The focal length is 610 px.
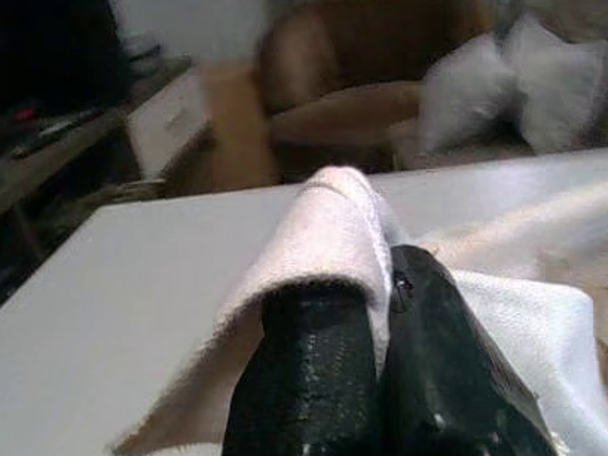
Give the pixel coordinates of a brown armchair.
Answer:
(353, 63)

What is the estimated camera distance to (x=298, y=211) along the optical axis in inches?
3.40

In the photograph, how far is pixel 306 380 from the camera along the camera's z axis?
6.1cm

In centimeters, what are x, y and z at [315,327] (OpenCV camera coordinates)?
(0.1, 1.1, 6.6)

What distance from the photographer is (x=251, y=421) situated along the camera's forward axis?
61 millimetres

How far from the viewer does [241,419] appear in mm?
62

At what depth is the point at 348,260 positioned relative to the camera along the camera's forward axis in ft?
0.242

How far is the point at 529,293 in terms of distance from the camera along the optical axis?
10.6 centimetres

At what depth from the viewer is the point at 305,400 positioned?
0.059 meters

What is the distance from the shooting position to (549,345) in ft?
0.332
